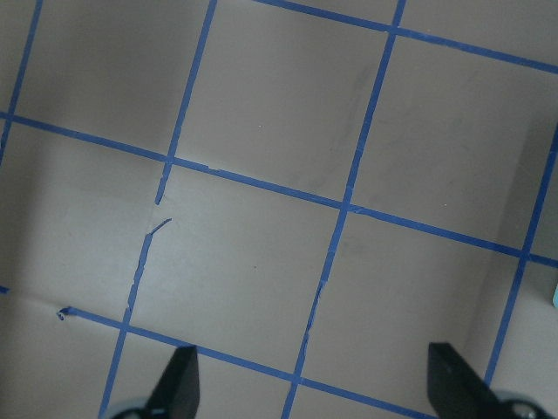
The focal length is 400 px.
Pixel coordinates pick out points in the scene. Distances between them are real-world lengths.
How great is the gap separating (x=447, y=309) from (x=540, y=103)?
0.291m

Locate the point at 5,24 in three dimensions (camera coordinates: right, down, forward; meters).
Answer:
(-0.395, -0.259, 0.566)

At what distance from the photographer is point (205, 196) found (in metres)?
0.549

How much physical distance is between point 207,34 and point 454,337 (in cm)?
52.1

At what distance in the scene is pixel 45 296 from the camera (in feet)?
1.863

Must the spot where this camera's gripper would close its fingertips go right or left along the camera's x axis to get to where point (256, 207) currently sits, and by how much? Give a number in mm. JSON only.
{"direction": "left", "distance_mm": 48}

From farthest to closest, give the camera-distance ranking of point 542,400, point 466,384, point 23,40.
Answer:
1. point 23,40
2. point 542,400
3. point 466,384

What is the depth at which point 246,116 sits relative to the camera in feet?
1.783

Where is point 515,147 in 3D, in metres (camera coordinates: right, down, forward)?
(0.298, -0.076, 0.518)

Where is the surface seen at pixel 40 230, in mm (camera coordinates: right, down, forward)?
(-344, 33, 567)

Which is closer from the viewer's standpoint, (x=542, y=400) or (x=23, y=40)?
(x=542, y=400)

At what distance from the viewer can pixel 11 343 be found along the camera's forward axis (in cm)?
57.3

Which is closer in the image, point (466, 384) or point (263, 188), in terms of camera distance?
point (466, 384)

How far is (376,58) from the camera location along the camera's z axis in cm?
53.0

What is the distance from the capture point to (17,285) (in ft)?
1.873

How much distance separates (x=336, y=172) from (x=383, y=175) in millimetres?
62

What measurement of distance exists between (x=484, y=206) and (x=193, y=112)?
0.405m

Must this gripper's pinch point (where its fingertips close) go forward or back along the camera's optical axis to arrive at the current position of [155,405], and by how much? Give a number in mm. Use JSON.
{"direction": "back", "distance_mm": 50}

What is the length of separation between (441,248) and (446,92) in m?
0.203

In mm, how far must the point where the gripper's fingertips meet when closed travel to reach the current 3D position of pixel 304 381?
420

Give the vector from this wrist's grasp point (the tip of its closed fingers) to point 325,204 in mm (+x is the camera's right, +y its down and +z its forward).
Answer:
(44, -63, 378)

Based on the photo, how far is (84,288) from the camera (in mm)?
564

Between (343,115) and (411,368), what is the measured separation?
346 millimetres

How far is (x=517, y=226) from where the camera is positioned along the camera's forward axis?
1.703 ft

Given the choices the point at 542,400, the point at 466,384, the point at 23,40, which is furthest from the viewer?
the point at 23,40

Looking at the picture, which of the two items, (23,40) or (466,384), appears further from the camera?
(23,40)

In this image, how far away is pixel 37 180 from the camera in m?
0.566
